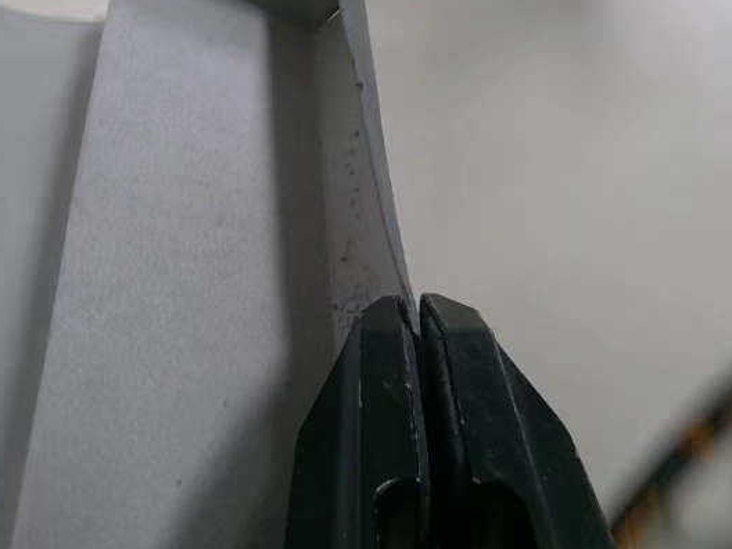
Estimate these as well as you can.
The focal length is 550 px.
Prompt: Which would the camera see as farther away: pixel (157,503) or pixel (279,315)? Reply in plain English.
Response: Pixel (279,315) is further.

Prompt: Which would the camera see as farther away: pixel (255,154) or pixel (187,460)? Reply in plain English.
Response: Pixel (255,154) is further.

Prompt: Which would the camera see as farther away: pixel (591,22) or pixel (187,380)? Reply in plain English.
Response: Pixel (591,22) is further.

Prompt: Can you measure pixel (187,380) to pixel (187,460) in millimeters? Reply in plain English.
Response: Approximately 13 mm.

Prompt: what depth is pixel (157,361) at
Give it in millimeters. Reply in plain English.
Response: Approximately 92 mm.

